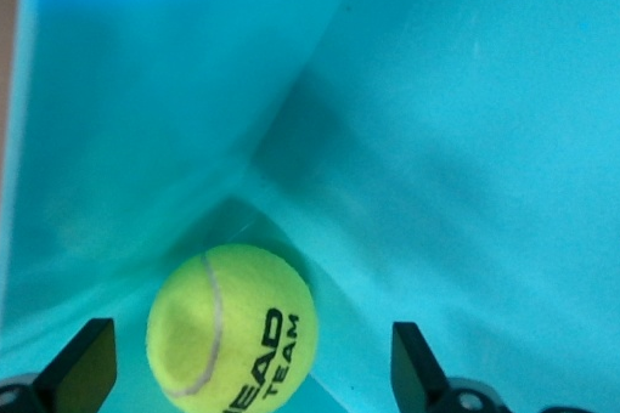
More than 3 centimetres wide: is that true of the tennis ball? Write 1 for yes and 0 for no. 1
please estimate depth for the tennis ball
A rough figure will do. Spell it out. Sixteen centimetres.
